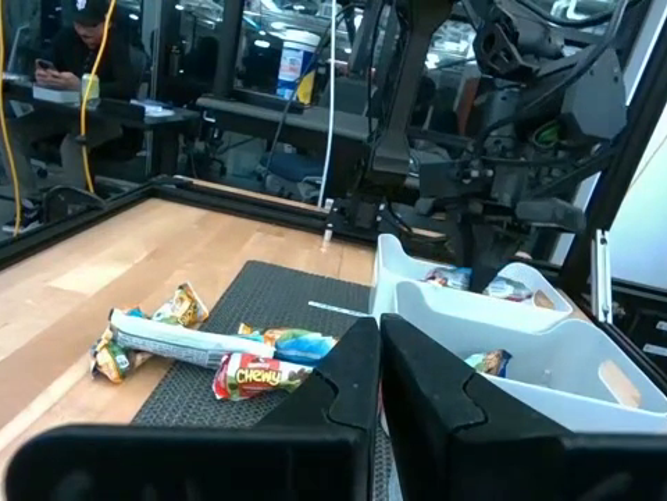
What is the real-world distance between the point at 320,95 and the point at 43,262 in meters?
1.11

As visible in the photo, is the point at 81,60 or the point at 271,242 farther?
the point at 81,60

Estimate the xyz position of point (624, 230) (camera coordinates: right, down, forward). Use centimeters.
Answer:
(192.8, -13.3, 299.8)

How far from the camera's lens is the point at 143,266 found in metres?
0.54

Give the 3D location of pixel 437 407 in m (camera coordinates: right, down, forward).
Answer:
(0.014, 0.022, 0.063)

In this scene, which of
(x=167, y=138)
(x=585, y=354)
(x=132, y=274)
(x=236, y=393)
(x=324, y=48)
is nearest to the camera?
(x=236, y=393)

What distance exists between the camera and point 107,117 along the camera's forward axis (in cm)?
201.1

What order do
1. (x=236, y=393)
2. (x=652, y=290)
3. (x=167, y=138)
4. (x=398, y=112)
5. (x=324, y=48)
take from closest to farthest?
(x=236, y=393) → (x=398, y=112) → (x=652, y=290) → (x=324, y=48) → (x=167, y=138)

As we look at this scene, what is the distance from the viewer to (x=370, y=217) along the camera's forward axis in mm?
777

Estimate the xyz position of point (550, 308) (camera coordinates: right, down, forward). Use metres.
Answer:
(0.238, 0.063, 0.495)

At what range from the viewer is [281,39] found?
1434mm

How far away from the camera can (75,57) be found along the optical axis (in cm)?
256.5

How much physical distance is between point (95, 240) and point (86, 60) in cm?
251.1

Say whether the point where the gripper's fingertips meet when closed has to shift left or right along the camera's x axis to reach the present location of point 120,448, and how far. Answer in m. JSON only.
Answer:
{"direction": "left", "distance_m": 0.025}

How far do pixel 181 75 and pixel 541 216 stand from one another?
3.46 metres

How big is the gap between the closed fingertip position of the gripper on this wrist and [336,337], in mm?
388

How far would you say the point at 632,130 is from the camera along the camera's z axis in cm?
69.3

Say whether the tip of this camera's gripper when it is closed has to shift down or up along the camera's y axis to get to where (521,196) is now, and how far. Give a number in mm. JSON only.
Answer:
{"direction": "up", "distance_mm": 76}

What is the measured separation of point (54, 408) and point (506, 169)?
1.490 feet

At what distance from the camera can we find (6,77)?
6.622 ft

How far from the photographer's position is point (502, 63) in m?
0.49

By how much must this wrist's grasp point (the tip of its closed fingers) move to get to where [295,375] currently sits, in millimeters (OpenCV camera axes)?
(-39, 81, 253)

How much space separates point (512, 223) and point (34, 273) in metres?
0.51

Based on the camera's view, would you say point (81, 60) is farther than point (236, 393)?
Yes

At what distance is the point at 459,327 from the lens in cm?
45.7

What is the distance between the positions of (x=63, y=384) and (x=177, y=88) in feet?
11.42

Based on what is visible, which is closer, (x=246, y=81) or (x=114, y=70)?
(x=246, y=81)
